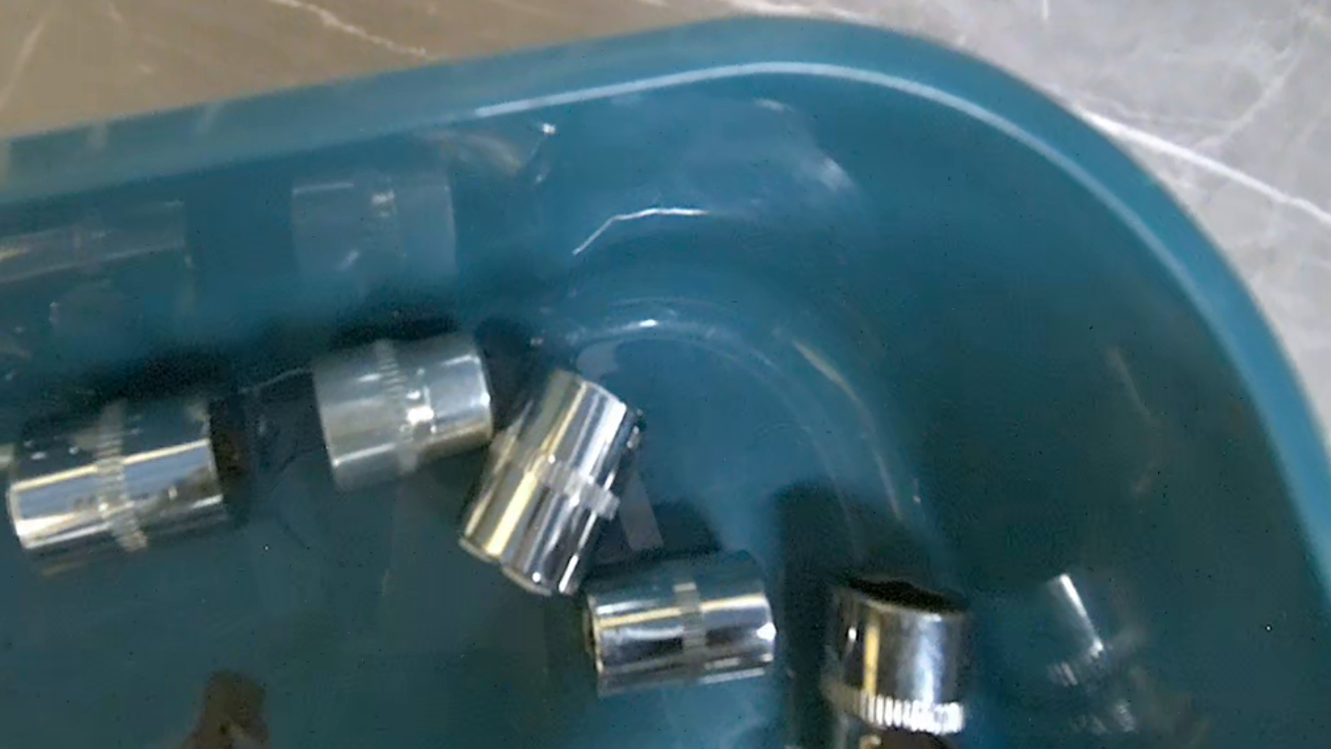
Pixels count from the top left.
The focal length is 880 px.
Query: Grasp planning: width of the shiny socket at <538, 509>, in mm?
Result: 18mm
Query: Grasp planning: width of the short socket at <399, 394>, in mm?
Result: 16mm
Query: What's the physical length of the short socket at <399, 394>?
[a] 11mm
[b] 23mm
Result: b
